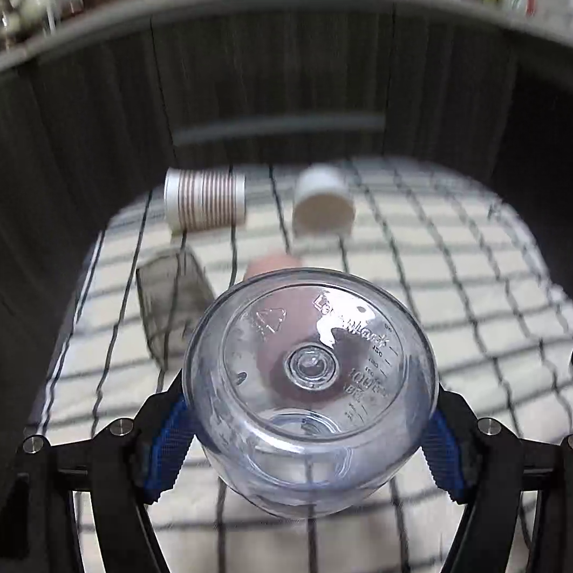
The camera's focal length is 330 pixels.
If the white cup @ (323, 202) stays put and the striped paper cup @ (205, 199) is nudged sideways toward it, is the striped paper cup @ (205, 199) nudged left or right?
Right.
If the striped paper cup @ (205, 199) slid steadily rightward across the picture while the white cup @ (323, 202) stayed put, would their side-to-side gap shrink at first?
Yes.
